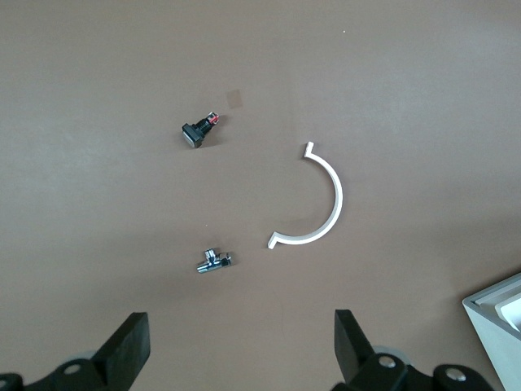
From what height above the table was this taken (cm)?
55.4 cm
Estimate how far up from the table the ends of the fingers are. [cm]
39.7 cm
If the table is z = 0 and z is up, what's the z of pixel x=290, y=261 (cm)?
0.0 cm
